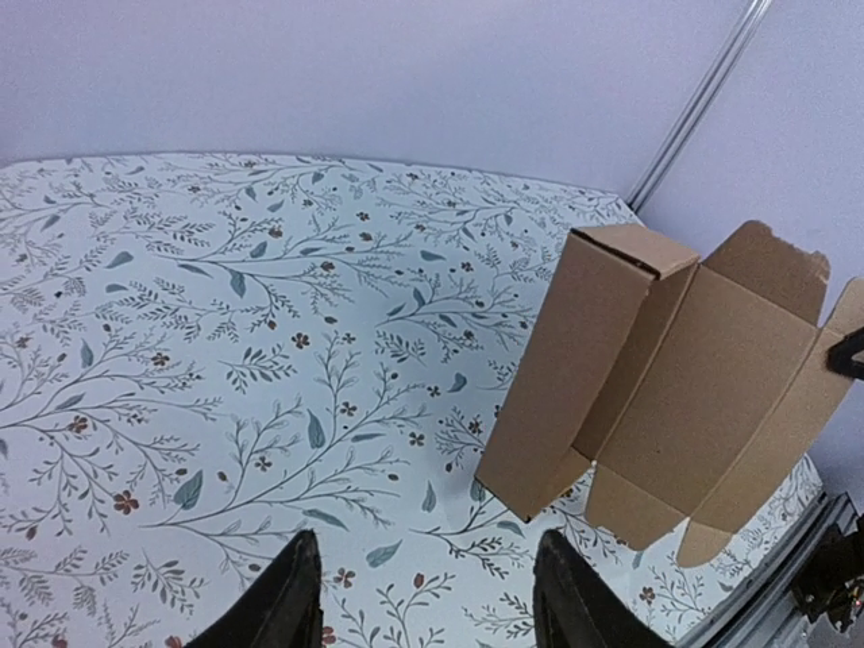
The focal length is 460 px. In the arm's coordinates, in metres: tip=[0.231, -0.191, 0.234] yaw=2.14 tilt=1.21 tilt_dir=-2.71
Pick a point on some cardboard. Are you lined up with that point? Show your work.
Cardboard: at (672, 371)
Going straight down, the gripper lands at: (309, 624)
Offset right in the image ≈ 0.182 m
Offset up in the image ≈ 0.129 m
Image right, in the arm's axes = (cos(yaw), sin(yaw)) = (cos(2.14), sin(2.14)) = (-0.539, 0.842)
Image up, in the arm's axes = (-sin(yaw), cos(yaw)) = (-0.842, -0.539)
Move = offset right × image right + offset up × image up = 0.182 × (-0.539, 0.842) + 0.129 × (-0.842, -0.539) = (-0.207, 0.084) m
Target = tip + move = (0.231, -0.191) + (-0.207, 0.084) = (0.024, -0.107) m
Distance to move = √((-0.207)² + 0.084²) = 0.223 m
Lined up (within 0.02 m)? 0.223 ≥ 0.02, so no
